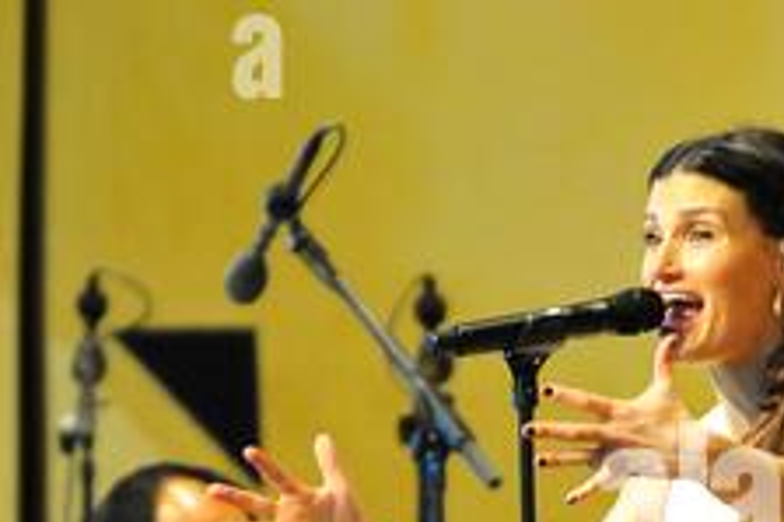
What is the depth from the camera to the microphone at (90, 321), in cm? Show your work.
Opposite edges: (92, 271), (87, 386)
True span parallel to the image plane ≈ 21.2 cm
Apparent span = sqrt((92 - 87)^2 + (386 - 271)^2) = 115 px
Focal length ≈ 6550 px
Depth = focal length * true span / apparent span = 6550 * 21.2 / 115 = 1207.5 cm
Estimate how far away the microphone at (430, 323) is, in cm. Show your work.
Opposite edges: (427, 272), (437, 383)
True span parallel to the image plane ≈ 18.1 cm
Apparent span = sqrt((437 - 427)^2 + (383 - 272)^2) = 111 px
Depth = focal length * true span / apparent span = 6550 * 18.1 / 111 = 1068.1 cm
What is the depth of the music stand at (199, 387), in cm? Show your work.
Opposite edges: (116, 333), (245, 469)
True span parallel to the image plane ≈ 36.2 cm
Apparent span = sqrt((245 - 116)^2 + (469 - 333)^2) = 187 px
Depth = focal length * true span / apparent span = 6550 * 36.2 / 187 = 1268.0 cm
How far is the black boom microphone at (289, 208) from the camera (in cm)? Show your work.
Opposite edges: (333, 122), (233, 302)
True span parallel to the image plane ≈ 30.4 cm
Apparent span = sqrt((333 - 233)^2 + (302 - 122)^2) = 206 px
Depth = focal length * true span / apparent span = 6550 * 30.4 / 206 = 966.6 cm
